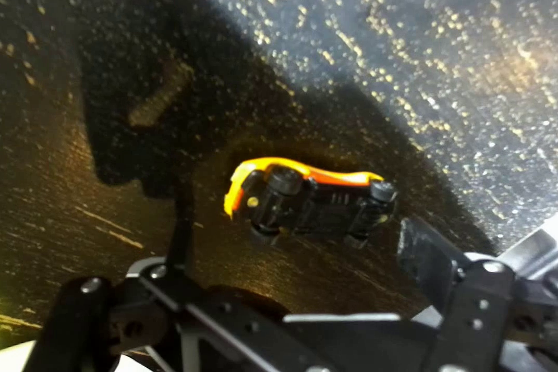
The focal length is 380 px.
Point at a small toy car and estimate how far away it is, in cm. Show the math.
Location: (297, 199)
Opposite edges: (304, 235), (315, 168)
Apparent span = √((315 - 304)² + (235 - 168)²) = 68 px
Actual span ≈ 2.8 cm
Distance = focal length × actual span / apparent span = 380 × 2.8 / 68 = 15.6 cm
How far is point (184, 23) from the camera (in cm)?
11.9
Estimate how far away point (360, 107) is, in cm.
14.8
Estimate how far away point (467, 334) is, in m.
0.080
